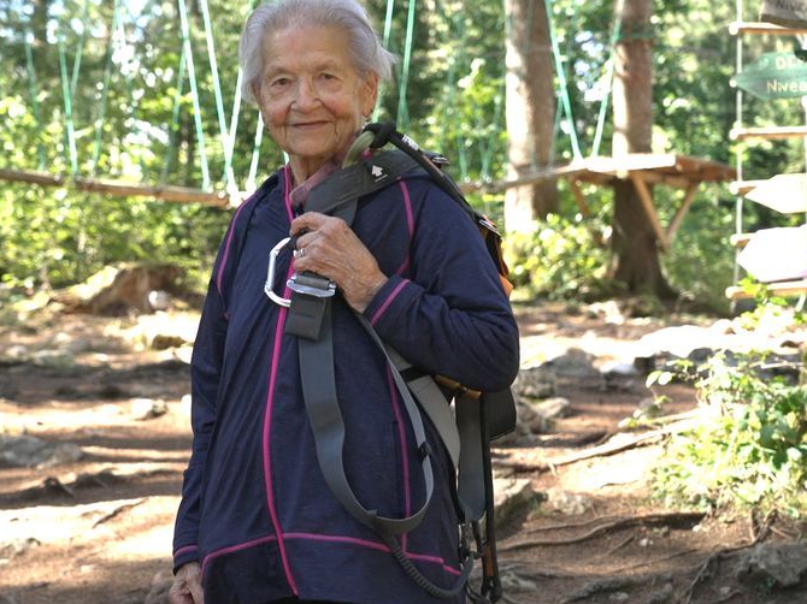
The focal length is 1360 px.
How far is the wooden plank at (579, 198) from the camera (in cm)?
1230.5
